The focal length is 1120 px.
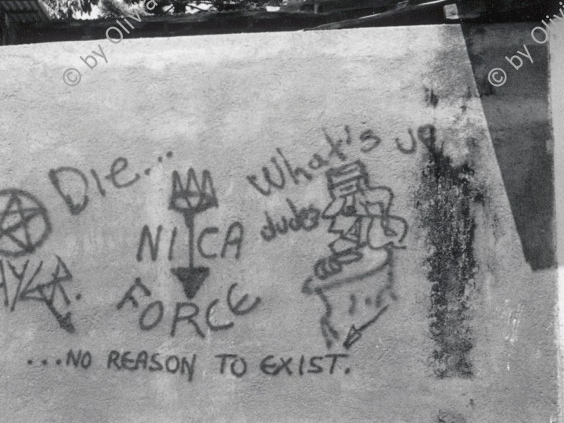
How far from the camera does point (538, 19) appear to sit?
25.0 feet

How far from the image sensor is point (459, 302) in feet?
24.5

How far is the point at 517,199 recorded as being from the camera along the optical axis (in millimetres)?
7529

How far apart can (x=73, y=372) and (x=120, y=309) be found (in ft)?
1.71

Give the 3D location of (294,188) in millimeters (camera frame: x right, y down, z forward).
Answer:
(75, -148, 7443)

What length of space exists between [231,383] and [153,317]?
2.21 ft

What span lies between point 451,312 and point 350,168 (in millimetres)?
1149

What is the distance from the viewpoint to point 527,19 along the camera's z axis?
300 inches

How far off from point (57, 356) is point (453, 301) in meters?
2.62

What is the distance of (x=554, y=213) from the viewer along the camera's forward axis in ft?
24.7

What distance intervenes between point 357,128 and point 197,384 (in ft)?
6.51

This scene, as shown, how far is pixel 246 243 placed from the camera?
740 centimetres

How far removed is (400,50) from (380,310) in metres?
1.71

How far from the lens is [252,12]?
10196 mm

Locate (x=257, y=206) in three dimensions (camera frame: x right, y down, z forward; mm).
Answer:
(-167, -30, 7417)

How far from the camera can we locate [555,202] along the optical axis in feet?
24.7

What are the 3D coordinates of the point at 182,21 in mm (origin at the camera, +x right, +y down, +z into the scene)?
(-923, -1741, 10360)

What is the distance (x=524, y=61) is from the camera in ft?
24.8
